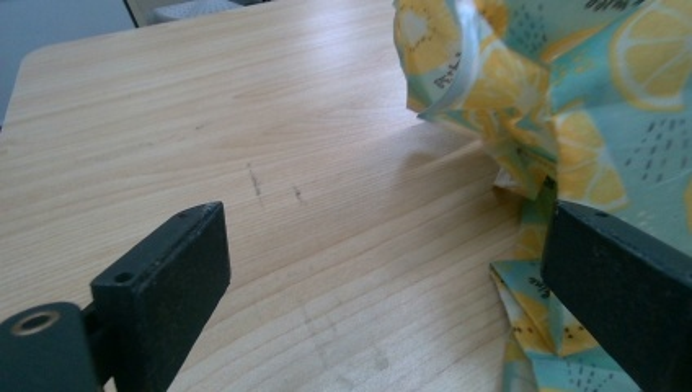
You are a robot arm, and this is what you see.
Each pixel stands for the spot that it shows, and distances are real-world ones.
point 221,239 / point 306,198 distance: 11.6 cm
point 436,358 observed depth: 14.2 cm
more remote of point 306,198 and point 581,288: point 306,198
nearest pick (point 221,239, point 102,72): point 221,239
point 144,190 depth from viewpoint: 21.0 cm
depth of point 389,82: 28.3 cm
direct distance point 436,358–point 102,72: 34.9 cm
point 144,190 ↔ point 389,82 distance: 19.2 cm
